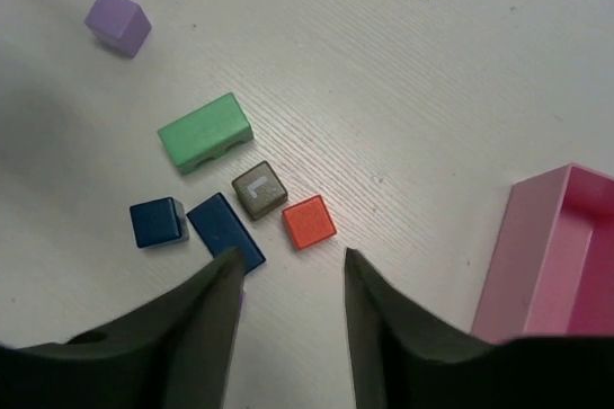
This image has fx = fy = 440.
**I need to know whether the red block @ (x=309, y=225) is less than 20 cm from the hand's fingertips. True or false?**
true

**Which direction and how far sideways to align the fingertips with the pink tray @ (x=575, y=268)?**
right 20.8 cm

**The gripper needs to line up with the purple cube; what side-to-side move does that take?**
left 13.3 cm

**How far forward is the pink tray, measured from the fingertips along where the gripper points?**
9.7 cm

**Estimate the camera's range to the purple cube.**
30.9 cm

